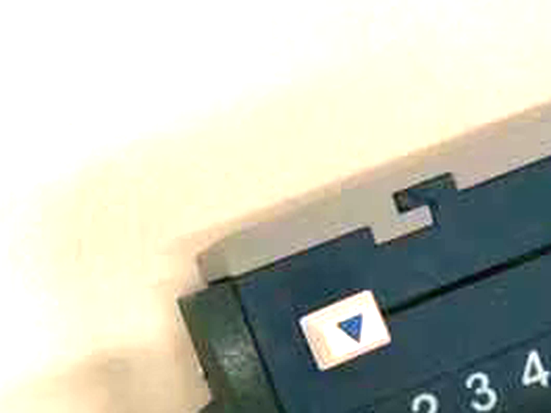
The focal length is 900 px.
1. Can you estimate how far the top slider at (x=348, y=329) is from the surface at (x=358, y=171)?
approximately 117mm
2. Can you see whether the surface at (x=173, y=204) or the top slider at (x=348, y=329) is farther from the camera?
the surface at (x=173, y=204)
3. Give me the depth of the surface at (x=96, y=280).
approximately 302mm
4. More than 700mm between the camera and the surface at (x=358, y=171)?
no
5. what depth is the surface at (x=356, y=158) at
approximately 322mm
